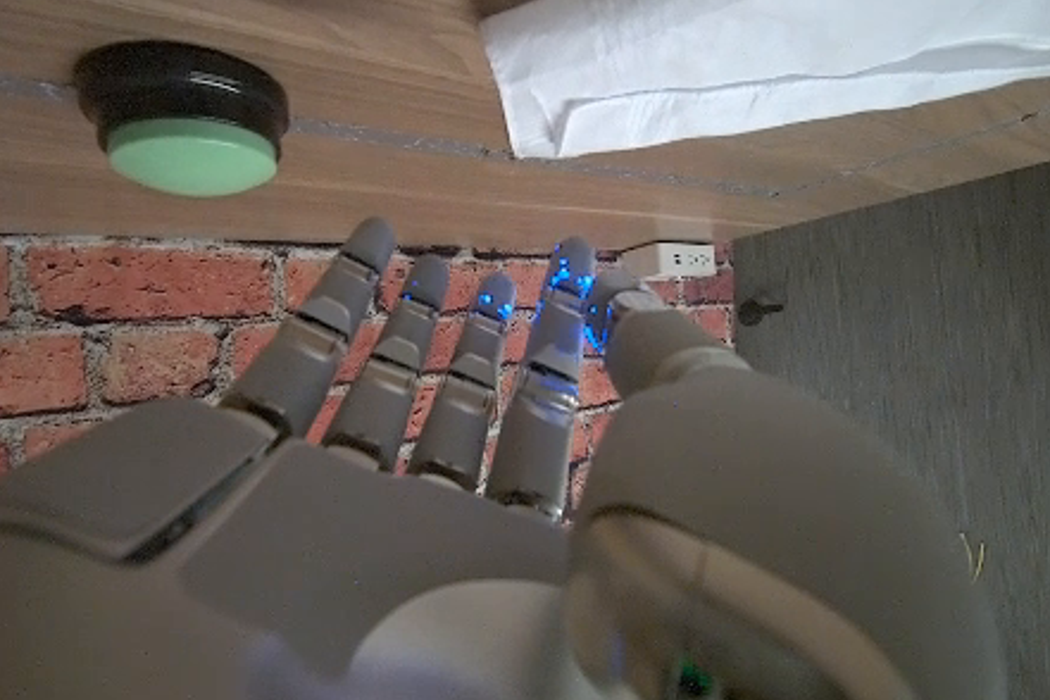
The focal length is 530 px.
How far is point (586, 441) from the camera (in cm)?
77.6
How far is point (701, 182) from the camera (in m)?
0.491
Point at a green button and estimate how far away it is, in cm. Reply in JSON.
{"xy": [191, 155], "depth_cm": 23.3}
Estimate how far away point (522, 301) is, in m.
0.715
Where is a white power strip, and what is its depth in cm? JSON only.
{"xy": [667, 258], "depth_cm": 77.0}
